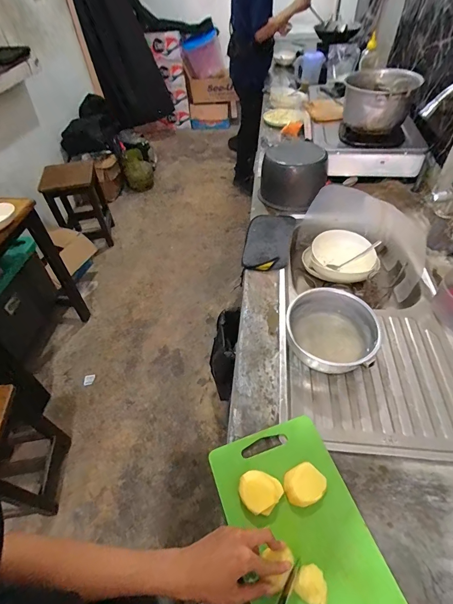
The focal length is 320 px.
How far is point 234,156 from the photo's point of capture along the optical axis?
273.0 centimetres

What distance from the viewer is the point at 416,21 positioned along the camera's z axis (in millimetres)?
1224

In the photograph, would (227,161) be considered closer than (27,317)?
No

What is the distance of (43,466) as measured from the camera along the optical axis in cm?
128.8

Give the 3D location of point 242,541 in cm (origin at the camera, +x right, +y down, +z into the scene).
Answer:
(2.1, 32.4, 43.9)

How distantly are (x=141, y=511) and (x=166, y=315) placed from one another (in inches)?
37.60

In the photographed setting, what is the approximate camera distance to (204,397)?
4.861 ft

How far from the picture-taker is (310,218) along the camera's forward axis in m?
0.997

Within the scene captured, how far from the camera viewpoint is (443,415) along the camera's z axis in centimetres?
60.5

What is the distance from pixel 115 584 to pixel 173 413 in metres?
1.083

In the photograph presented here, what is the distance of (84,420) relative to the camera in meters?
1.401

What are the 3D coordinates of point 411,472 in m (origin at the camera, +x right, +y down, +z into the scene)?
(0.313, 0.289, 0.549)

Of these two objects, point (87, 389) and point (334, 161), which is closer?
point (334, 161)

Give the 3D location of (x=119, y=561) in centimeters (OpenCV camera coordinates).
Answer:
(-13.0, 31.4, 39.4)

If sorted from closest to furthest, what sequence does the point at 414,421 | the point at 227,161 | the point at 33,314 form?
the point at 414,421 → the point at 33,314 → the point at 227,161

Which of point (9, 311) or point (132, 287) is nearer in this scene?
point (9, 311)

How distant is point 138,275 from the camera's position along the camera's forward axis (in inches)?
79.20

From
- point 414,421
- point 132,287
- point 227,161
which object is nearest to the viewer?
point 414,421

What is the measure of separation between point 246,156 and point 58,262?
1.622 metres

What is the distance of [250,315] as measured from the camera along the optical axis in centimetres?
80.3

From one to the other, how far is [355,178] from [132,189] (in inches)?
77.27

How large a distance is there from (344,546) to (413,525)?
0.385 ft

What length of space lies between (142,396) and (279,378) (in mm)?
990
